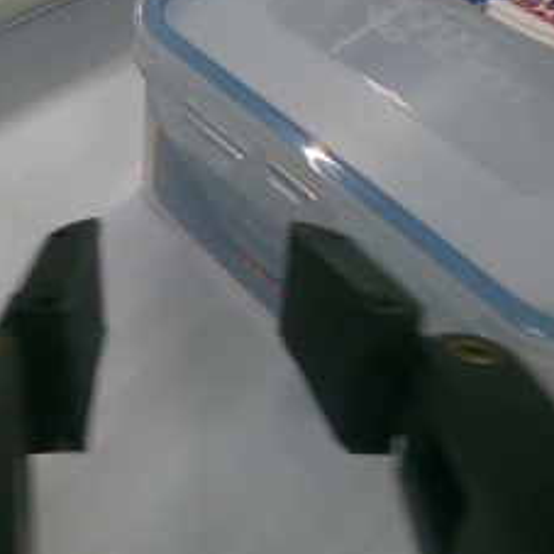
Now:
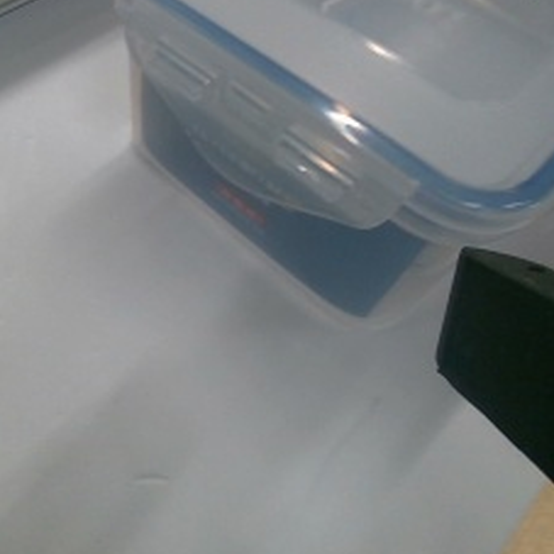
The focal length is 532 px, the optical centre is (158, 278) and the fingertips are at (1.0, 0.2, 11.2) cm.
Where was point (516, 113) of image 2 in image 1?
out of view
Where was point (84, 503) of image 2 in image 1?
out of view
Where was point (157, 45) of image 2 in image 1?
[182, 106]
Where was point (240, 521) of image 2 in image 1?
out of view
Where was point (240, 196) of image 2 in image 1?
[262, 270]
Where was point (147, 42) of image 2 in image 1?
[171, 102]
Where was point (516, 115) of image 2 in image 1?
out of view
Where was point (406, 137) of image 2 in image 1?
[466, 243]
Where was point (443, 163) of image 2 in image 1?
[508, 277]
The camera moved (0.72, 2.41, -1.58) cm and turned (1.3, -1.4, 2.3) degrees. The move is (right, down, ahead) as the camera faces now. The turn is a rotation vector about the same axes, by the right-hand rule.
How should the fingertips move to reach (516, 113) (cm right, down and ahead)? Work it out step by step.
Match in image 1: out of view, so can't triangulate
Estimated depth ≈ 12.4 cm
Right of the camera = (x - centre x) × depth / focal length = (516 - 158) × 12.4 / 532 = 8.3 cm
Down from the camera = (y - centre y) × depth / focal length = (113 - 278) × 12.4 / 532 = -3.8 cm
From the fingertips = (right, down, depth) - fingertips = (8.3, -3.8, 12.4) - (1.0, 0.2, 11.2) = (7.3, -4.0, 1.2) cm
Between the fingers? no
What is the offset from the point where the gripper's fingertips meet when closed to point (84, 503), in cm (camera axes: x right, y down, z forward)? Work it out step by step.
Match in image 1: out of view, so can't triangulate
Estimated depth ≈ 13.4 cm
Right of the camera = (x - centre x) × depth / focal length = (84 - 158) × 13.4 / 532 = -1.9 cm
Down from the camera = (y - centre y) × depth / focal length = (503 - 278) × 13.4 / 532 = 5.7 cm
From the fingertips = (right, down, depth) - fingertips = (-1.9, 5.7, 13.4) - (1.0, 0.2, 11.2) = (-2.9, 5.5, 2.2) cm
Between the fingers? no
